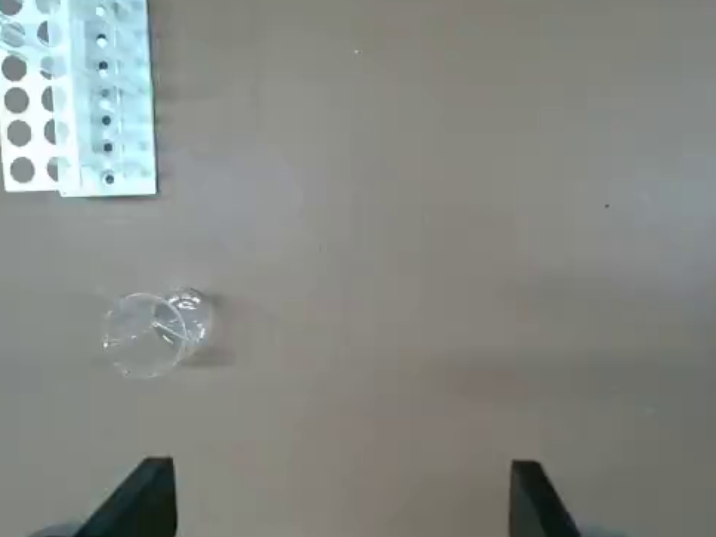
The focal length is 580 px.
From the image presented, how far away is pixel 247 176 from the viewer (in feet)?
2.00

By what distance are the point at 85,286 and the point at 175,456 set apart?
21.0 centimetres

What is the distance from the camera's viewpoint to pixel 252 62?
0.60 metres

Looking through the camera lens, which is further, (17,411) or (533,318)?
(17,411)

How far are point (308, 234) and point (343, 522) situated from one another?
0.32 metres

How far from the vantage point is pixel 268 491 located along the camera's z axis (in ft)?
2.05

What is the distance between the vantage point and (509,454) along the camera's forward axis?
60.7 cm

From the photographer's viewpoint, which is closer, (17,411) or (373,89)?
(373,89)

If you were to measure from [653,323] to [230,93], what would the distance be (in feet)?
1.66

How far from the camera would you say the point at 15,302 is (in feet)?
2.08

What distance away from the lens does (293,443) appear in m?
0.62

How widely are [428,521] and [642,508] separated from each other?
0.764ft

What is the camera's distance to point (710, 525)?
597 millimetres

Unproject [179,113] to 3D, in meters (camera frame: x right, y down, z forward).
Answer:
(-0.187, -0.163, 0.611)

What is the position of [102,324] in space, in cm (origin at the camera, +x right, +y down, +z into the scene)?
(-27.7, 6.1, 62.8)

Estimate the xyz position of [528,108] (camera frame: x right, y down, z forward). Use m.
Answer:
(0.176, -0.164, 0.588)

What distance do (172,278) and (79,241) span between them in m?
0.11

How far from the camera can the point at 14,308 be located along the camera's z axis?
2.077ft

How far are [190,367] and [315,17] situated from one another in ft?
1.29

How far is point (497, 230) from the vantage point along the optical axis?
23.48 inches
